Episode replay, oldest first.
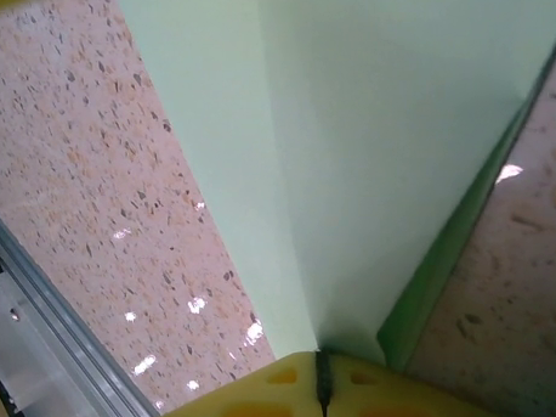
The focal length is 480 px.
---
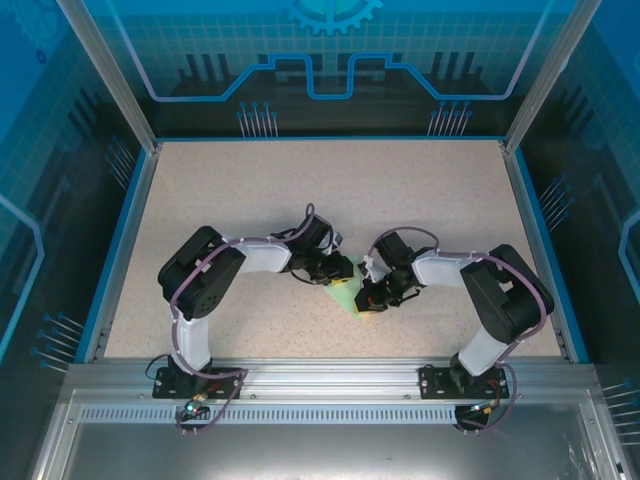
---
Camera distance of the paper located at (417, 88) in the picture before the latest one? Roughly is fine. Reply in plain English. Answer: It's about 5 cm away.
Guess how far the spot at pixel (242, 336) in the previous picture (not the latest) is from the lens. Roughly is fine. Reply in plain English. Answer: About 12 cm from the camera.
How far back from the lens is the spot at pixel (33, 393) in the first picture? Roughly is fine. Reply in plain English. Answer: Close to 51 cm.
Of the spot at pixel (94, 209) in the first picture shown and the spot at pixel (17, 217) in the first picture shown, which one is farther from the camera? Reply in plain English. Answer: Farther: the spot at pixel (17, 217) in the first picture shown
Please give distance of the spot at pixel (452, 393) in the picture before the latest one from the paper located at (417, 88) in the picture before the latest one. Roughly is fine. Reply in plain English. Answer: roughly 5 cm
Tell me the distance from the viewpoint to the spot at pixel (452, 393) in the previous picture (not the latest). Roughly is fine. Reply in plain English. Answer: 7 cm, roughly.
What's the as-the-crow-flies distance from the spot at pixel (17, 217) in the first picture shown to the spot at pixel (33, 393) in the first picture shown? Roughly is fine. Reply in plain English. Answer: Around 34 cm.
